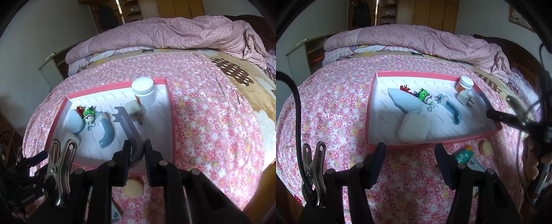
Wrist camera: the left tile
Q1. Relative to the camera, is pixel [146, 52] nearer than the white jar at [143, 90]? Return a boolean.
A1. False

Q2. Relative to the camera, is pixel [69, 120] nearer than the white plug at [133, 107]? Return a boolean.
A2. False

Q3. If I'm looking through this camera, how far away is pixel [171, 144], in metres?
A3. Around 0.158 metres.

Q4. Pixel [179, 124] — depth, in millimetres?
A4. Depth: 173 millimetres.

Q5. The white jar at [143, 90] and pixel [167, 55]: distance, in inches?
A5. Just about 13.8 inches.

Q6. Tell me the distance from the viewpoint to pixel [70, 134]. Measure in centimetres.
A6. Close to 19.1 centimetres.

